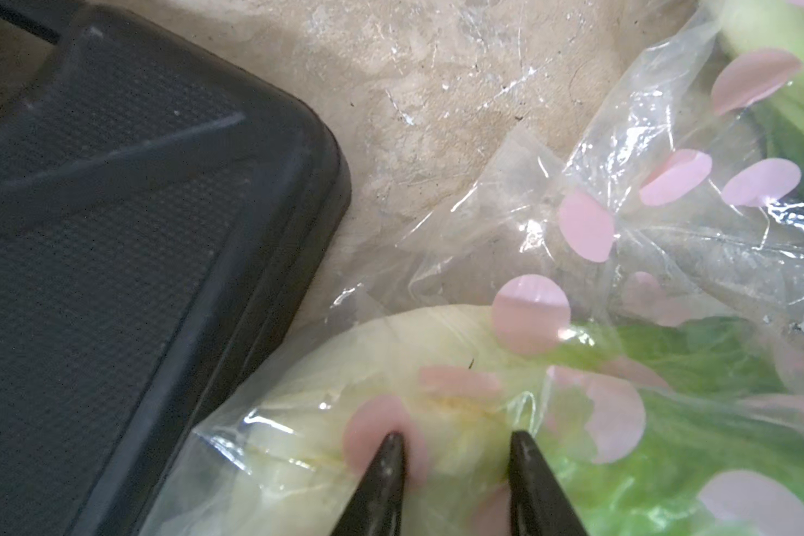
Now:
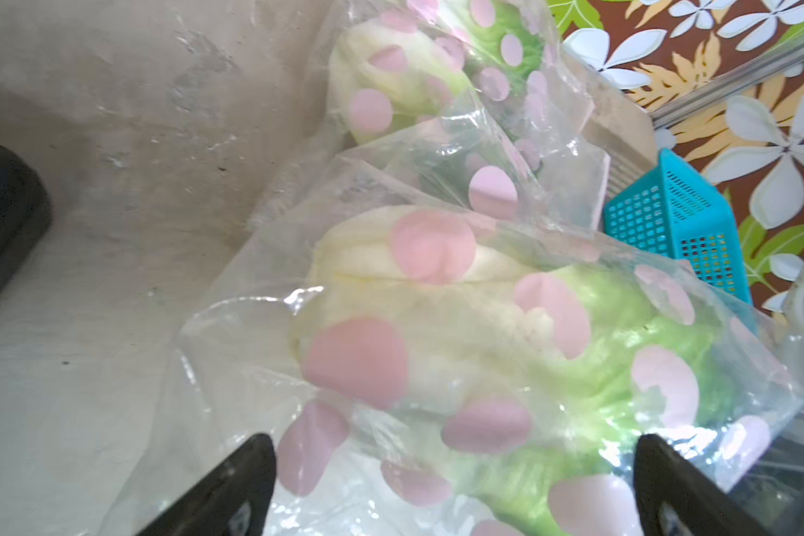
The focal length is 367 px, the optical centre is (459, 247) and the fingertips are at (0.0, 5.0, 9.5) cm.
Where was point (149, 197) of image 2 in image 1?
[440, 163]
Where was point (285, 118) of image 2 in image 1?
[597, 33]
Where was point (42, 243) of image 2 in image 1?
[343, 224]
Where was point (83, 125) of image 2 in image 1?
[378, 75]
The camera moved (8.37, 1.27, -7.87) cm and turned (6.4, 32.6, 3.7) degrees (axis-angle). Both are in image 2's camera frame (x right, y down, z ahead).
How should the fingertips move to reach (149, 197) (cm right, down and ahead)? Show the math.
Match in image 1: (440, 163)
Lens distortion: small
With the camera's turn undone = (440, 163) rotated by (-6.4, -32.6, -3.7) degrees = (194, 202)
Parallax in x = 194 - 149 = 45 px
Pixels from centre = 194 - 459 = -265 px
Depth = (focal length · move right - pixels from centre · move ahead) / parallax = (367 · 8.37 - (-265) · (-7.87)) / 45 = (3071.79 - 2085.55) / 45 = 986.24 / 45 = 21.9 cm
Right of the camera ≈ -18.6 cm
Down from the camera ≈ -2.8 cm
From the fingertips = (right, down, depth) - fingertips = (-18.6, -2.8, 21.9) - (0.0, 5.0, 9.5) = (-18.6, -7.8, 12.4) cm
If I closed now, would that point be between the fingertips? no
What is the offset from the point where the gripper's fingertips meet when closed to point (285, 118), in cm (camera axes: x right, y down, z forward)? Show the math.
Match in image 1: (597, 33)
Lens distortion: small
With the camera's turn undone = (597, 33) rotated by (-6.4, -32.6, -3.7) degrees = (368, 90)
Parallax in x = 368 - 285 = 83 px
Pixels from centre = 368 - 459 = -91 px
Depth = (focal length · move right - pixels from centre · move ahead) / parallax = (367 · 8.37 - (-91) · (-7.87)) / 83 = (3071.79 - 716.17) / 83 = 2355.62 / 83 = 28.4 cm
Right of the camera ≈ -13.5 cm
Down from the camera ≈ -9.4 cm
From the fingertips = (right, down, depth) - fingertips = (-13.5, -9.4, 28.4) - (0.0, 5.0, 9.5) = (-13.5, -14.4, 18.9) cm
If I closed now, would that point be between the fingertips? no
